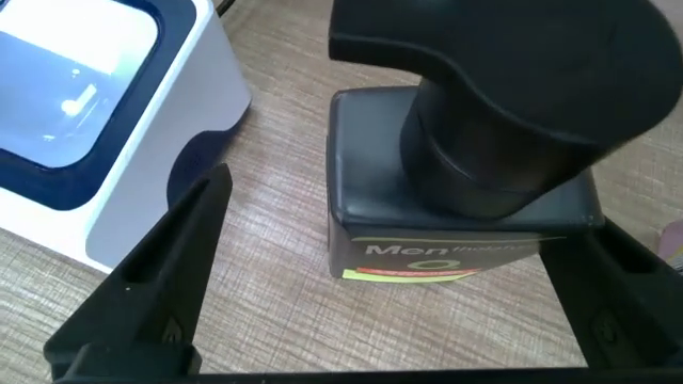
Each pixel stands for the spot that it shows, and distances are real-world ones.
| the spot at [174, 294] to the spot at [326, 334] straight line | 3.7 inches |
| range the spot at [291, 307] to the spot at [602, 174] | 7.1 inches |
| closer to camera (the spot at [326, 334] vs the spot at [226, 144]) | The spot at [326, 334] |
| estimated 3D distance, the spot at [164, 170] to the spot at [224, 298] | 2.4 inches |
| the spot at [164, 170] observed depth | 5.7 inches |
